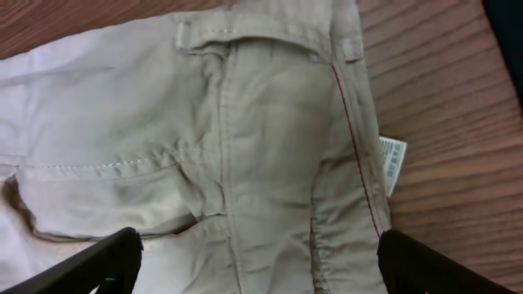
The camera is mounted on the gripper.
The waistband at [274, 27] is located 140 millimeters from the end effector's fingertips.
